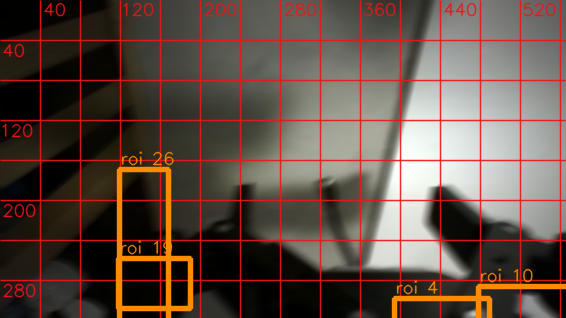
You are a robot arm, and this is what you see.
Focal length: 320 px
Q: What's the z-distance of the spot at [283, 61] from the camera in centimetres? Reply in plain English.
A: Approximately 17.6 centimeters.
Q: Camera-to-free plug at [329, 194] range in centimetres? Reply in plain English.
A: 22.1 centimeters from the camera.
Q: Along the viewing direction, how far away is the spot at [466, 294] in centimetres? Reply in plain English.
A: About 7.5 centimeters.
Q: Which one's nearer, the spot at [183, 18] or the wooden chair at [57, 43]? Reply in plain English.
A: That's the spot at [183, 18].
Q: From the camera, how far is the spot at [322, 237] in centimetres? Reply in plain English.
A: It's 25.1 centimeters away.
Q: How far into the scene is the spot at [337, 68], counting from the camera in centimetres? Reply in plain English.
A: 17.6 centimeters.
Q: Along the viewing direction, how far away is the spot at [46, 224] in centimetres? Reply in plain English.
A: 25.7 centimeters.
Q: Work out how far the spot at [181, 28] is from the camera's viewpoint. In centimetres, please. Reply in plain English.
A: Approximately 17.2 centimeters.
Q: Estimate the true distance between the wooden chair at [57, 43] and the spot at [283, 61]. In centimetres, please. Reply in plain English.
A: Approximately 19.3 centimeters.
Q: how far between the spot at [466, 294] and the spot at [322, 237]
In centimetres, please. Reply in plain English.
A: 17.9 centimeters or so.
